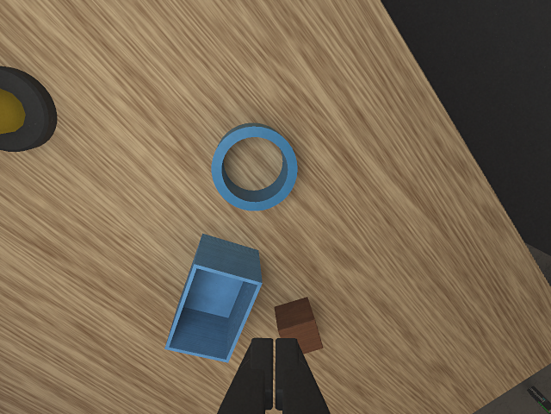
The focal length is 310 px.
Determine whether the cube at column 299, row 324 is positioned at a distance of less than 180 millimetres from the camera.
No
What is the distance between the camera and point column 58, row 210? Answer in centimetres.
39.9 centimetres
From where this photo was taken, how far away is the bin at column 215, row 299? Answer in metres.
0.464 metres
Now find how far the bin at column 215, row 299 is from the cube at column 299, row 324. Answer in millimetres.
128 millimetres
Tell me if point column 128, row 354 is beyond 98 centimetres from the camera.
No
